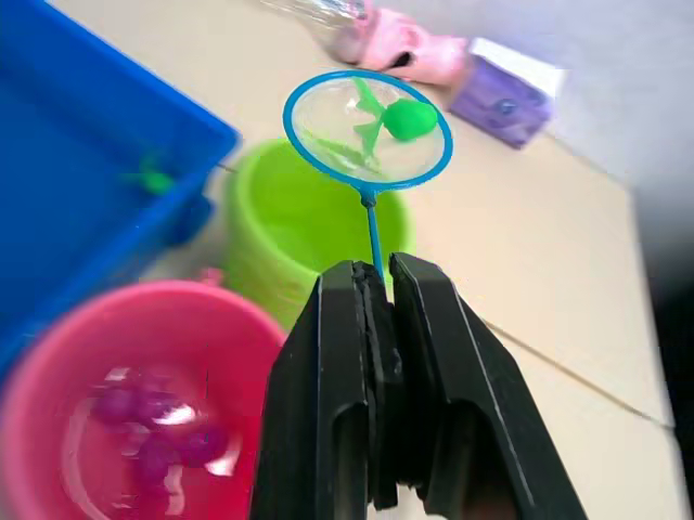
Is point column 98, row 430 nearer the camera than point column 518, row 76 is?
Yes

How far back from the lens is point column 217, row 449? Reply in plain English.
It's about 21.3 centimeters away.

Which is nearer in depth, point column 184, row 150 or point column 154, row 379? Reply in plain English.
Point column 154, row 379 is closer.

